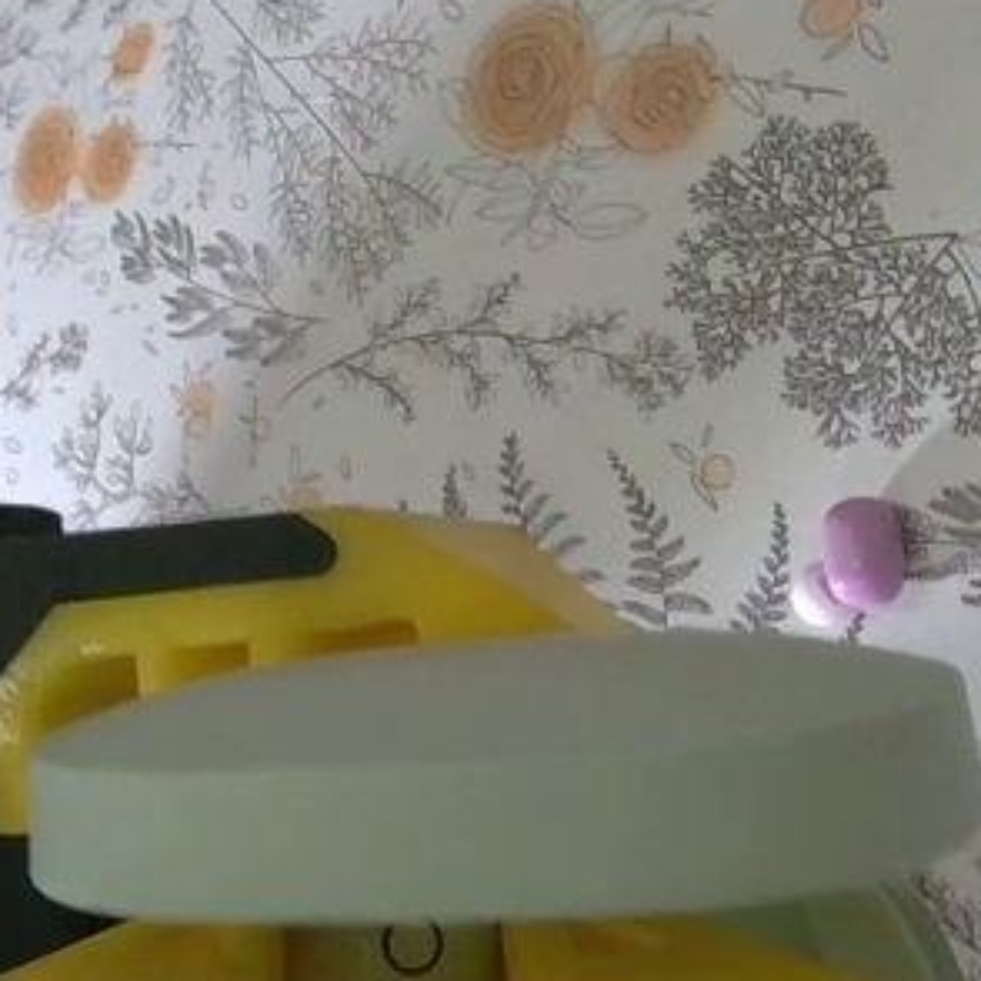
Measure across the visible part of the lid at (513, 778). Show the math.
Actual size: about 5.4 cm
Edge pixels: (32, 794), (976, 763)
Size in the image = sqrt((976 - 32)^2 + (794 - 763)^2) = 945 px
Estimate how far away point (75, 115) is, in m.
0.47
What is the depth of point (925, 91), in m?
0.26
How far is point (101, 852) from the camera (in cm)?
7.3
